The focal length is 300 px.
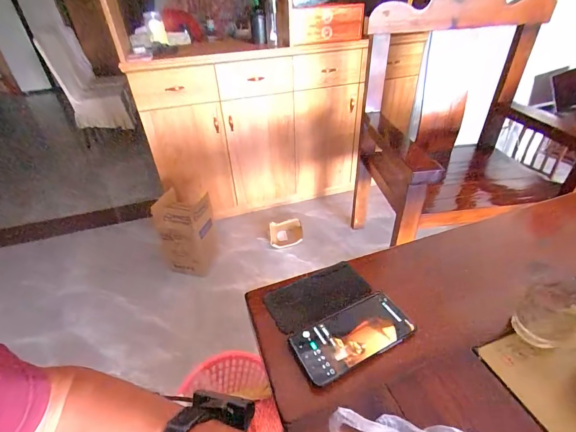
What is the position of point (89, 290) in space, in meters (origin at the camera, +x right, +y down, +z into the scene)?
(-0.930, 0.349, 1.426)

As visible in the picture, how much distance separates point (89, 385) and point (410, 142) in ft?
4.585

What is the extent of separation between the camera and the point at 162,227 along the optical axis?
1377mm

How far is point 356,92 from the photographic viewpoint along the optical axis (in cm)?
173.9

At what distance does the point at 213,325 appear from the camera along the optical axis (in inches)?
48.71

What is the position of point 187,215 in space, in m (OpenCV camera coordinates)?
(-0.433, -0.004, 1.317)

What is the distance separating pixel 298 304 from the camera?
45.7cm

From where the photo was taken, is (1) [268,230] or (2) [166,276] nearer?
(2) [166,276]

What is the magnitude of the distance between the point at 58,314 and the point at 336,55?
177.5 cm

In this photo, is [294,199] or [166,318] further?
[294,199]

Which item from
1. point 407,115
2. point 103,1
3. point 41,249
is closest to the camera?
point 103,1

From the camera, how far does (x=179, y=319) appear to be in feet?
4.232

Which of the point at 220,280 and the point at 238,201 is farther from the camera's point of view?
the point at 238,201

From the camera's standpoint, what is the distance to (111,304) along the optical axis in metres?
1.364

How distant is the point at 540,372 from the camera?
0.377 metres

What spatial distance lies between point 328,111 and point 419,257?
133.7cm

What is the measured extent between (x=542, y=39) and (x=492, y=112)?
0.990 m

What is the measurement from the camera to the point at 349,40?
1655 mm

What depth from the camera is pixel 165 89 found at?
1.435 m

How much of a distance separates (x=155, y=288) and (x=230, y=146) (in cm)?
78.5

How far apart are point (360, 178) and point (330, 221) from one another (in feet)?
0.980

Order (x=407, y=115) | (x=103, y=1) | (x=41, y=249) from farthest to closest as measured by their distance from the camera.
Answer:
(x=407, y=115), (x=41, y=249), (x=103, y=1)

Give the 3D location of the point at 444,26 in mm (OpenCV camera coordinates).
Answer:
(760, -917, 1475)
